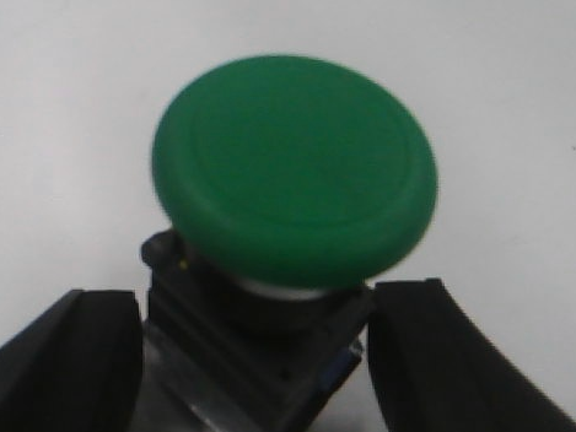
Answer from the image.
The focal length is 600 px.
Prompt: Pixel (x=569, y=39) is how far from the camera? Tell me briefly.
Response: About 23.8 centimeters from the camera.

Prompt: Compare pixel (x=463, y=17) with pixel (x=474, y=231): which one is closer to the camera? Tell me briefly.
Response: Pixel (x=474, y=231) sits closer.

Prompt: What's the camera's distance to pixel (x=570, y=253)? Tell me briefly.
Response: 17.4 centimeters from the camera.

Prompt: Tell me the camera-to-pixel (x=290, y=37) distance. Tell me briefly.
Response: Close to 21.4 centimeters.

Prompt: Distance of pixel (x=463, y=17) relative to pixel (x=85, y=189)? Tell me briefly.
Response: Straight line: 16.1 centimeters.

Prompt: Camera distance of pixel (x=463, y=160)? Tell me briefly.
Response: The camera is 18.8 centimeters from pixel (x=463, y=160).

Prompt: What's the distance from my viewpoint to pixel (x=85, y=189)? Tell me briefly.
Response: 16.0 centimeters from the camera.

